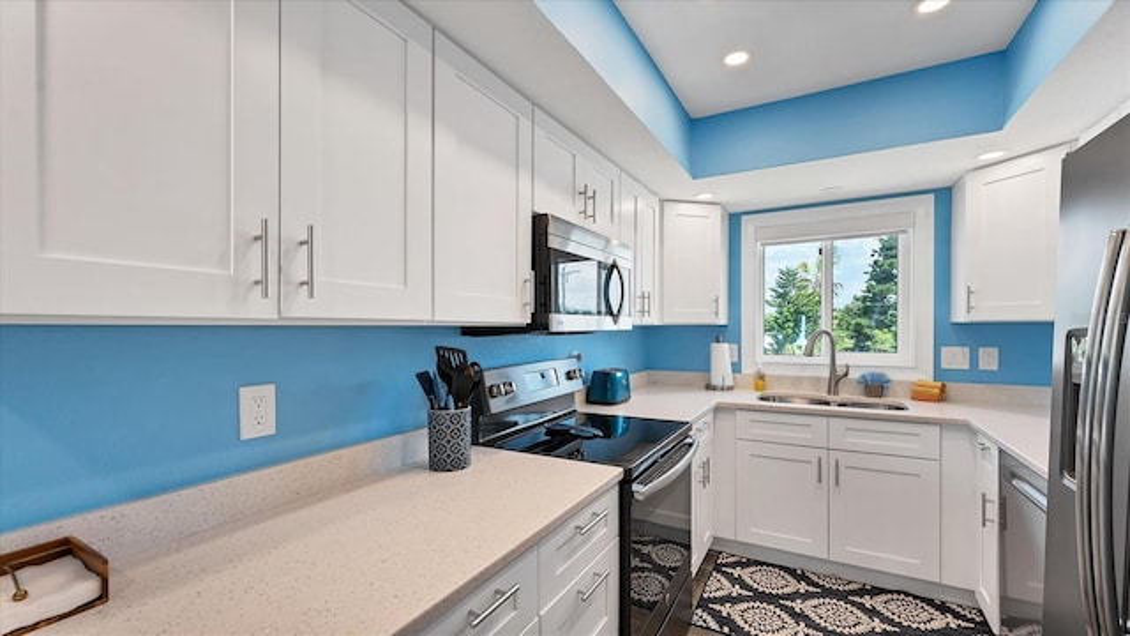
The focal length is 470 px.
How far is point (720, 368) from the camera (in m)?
3.15
